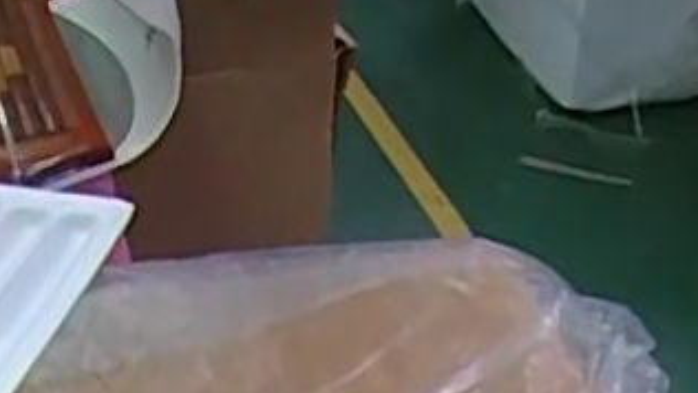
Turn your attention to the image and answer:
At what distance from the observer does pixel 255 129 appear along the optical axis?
1.730 m

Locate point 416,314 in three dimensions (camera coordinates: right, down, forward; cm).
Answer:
(5.0, 8.7, 95.1)

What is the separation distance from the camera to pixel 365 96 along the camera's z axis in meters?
2.015

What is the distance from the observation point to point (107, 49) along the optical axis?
4.238ft

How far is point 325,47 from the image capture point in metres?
1.606

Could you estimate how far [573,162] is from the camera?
211.7cm

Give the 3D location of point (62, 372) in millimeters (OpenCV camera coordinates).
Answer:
(-193, 118, 868)

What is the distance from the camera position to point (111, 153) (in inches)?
43.54

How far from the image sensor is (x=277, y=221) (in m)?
1.887

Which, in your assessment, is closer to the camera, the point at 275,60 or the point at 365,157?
the point at 275,60

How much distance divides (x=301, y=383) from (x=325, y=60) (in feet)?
2.612

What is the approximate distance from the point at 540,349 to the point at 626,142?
132.9 cm

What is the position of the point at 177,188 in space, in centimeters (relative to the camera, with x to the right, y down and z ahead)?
(-24.0, -1.1, 181.1)

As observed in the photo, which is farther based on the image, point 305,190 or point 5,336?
point 305,190

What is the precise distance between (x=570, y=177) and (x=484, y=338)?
121.3 cm

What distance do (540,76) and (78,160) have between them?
1.356 m

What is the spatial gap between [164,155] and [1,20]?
51.8 centimetres

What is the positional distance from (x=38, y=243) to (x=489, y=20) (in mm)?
1989

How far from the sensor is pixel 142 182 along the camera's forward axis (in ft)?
5.823

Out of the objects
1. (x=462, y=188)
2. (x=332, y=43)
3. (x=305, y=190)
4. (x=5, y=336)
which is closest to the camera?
(x=5, y=336)

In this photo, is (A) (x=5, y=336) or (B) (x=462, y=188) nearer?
(A) (x=5, y=336)

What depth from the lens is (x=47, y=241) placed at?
394 mm

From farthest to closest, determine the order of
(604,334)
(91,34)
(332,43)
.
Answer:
(332,43) > (91,34) > (604,334)
